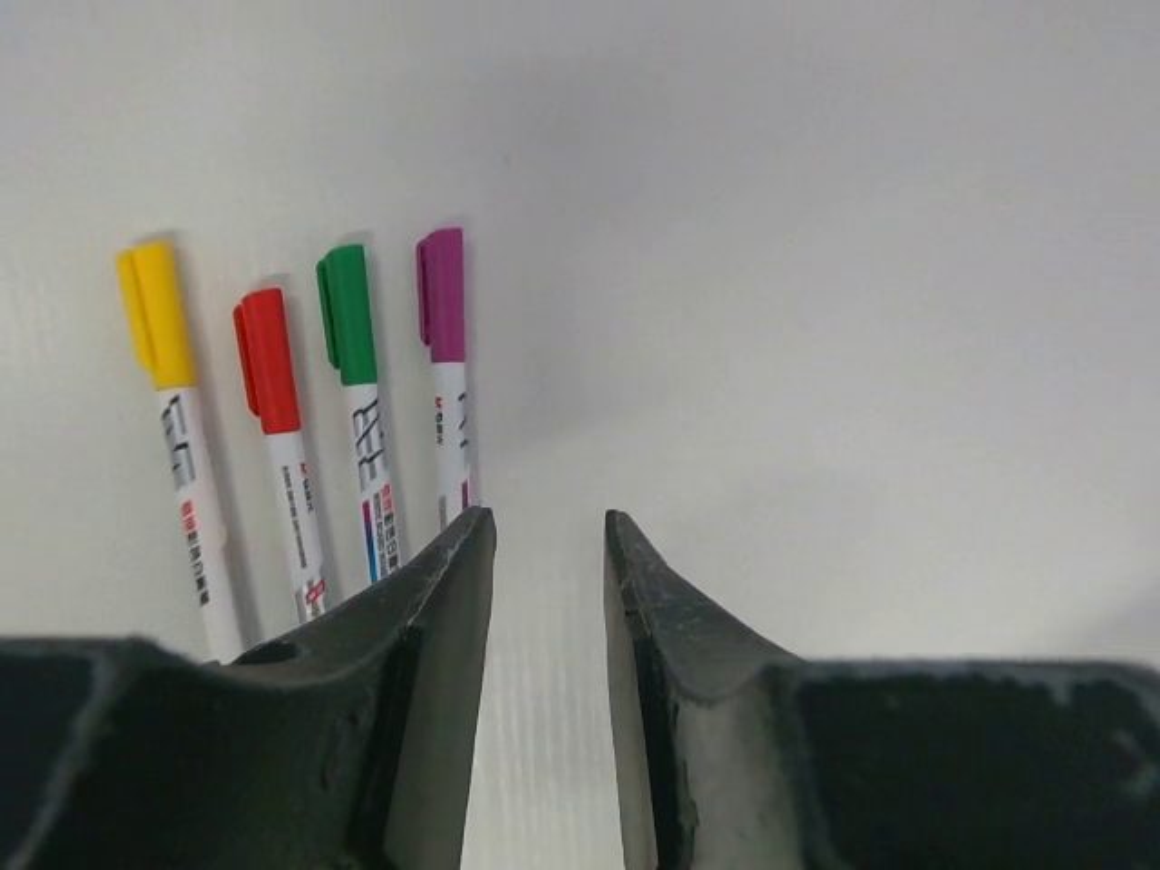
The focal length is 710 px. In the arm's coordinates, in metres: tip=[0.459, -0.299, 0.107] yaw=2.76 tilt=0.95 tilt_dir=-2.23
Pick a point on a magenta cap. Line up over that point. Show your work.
Magenta cap: pixel (441, 252)
Spot straight below the gripper: (490, 503)
Error right in the picture ≈ -0.018 m
Error up in the picture ≈ 0.079 m
Picture right, in the arm's axes = (cos(yaw), sin(yaw)) = (cos(2.76), sin(2.76)) = (-0.928, 0.372)
Picture up, in the arm's axes = (-sin(yaw), cos(yaw)) = (-0.372, -0.928)
Move = error right * picture right + error up * picture up = -0.018 * (-0.928, 0.372) + 0.079 * (-0.372, -0.928) = (-0.013, -0.080) m
New position = tip + move = (0.459, -0.299) + (-0.013, -0.080) = (0.446, -0.379) m
Length of the move = sqrt((-0.013)^2 + (-0.080)^2) = 0.081 m
Already lined up (within 0.02 m)? 0.081 >= 0.02, so no
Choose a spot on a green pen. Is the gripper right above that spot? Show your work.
Green pen: pixel (345, 294)
Spot straight below the gripper: (490, 503)
Error right in the picture ≈ -0.046 m
Error up in the picture ≈ 0.063 m
Picture right, in the arm's axes = (cos(yaw), sin(yaw)) = (cos(2.76), sin(2.76)) = (-0.928, 0.372)
Picture up, in the arm's axes = (-sin(yaw), cos(yaw)) = (-0.372, -0.928)
Move = error right * picture right + error up * picture up = -0.046 * (-0.928, 0.372) + 0.063 * (-0.372, -0.928) = (0.019, -0.076) m
New position = tip + move = (0.459, -0.299) + (0.019, -0.076) = (0.478, -0.375) m
Length of the move = sqrt(0.019^2 + (-0.076)^2) = 0.078 m
Lined up (within 0.02 m)? 0.078 >= 0.02, so no
